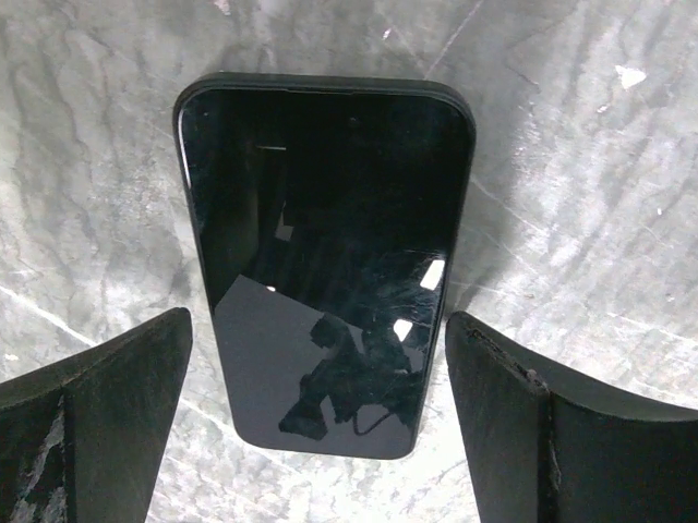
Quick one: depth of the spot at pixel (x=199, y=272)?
~5.9 in.
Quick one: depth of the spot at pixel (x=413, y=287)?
~5.4 in.
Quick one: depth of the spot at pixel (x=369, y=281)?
~5.4 in.
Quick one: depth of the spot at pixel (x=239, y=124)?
~4.4 in.
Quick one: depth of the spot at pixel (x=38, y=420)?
~2.8 in.
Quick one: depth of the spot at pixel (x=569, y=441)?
~2.8 in.
